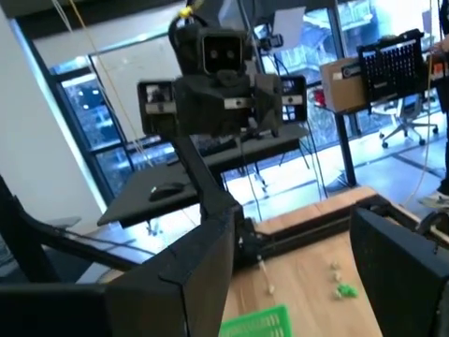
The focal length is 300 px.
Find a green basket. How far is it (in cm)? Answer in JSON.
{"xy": [267, 323], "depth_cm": 45.5}
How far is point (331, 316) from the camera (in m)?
0.479
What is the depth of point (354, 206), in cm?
74.6
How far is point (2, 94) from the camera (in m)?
2.812
